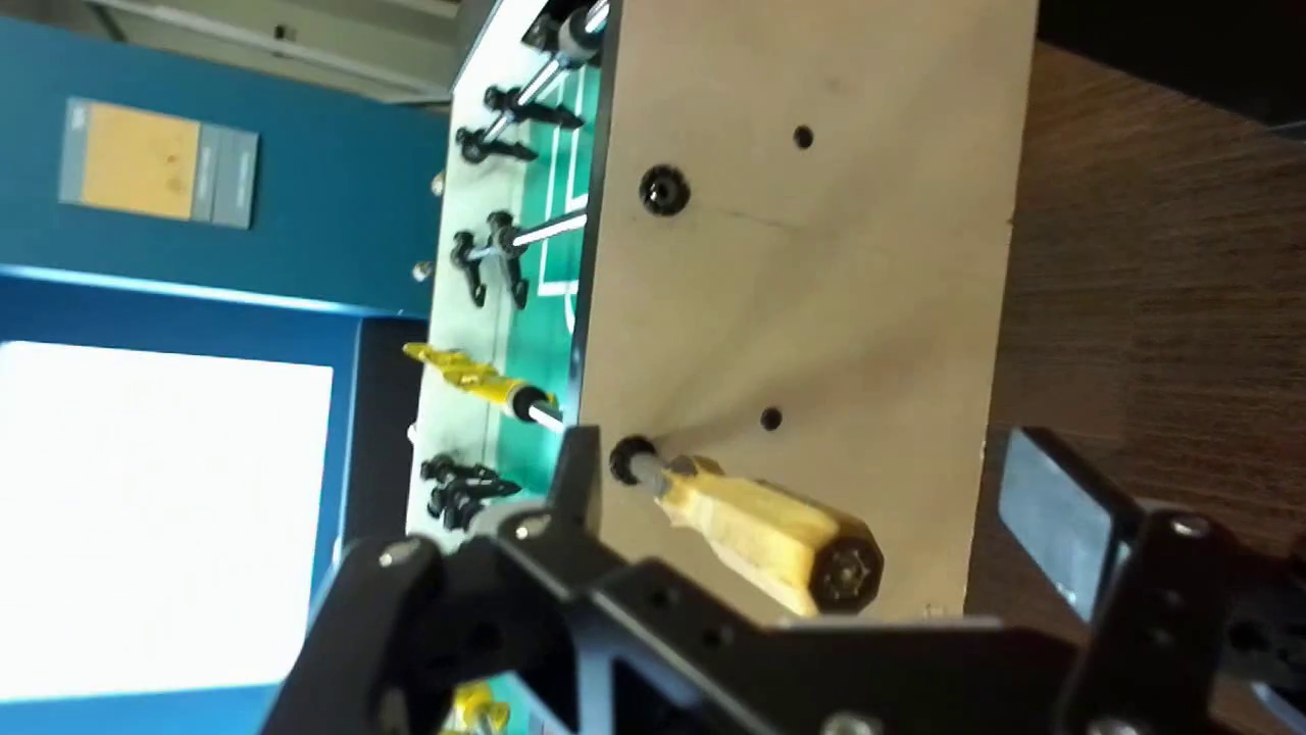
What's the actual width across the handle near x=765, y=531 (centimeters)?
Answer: Approximately 3.5 cm.
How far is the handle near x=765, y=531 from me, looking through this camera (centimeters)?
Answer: Depth: 25.4 cm.
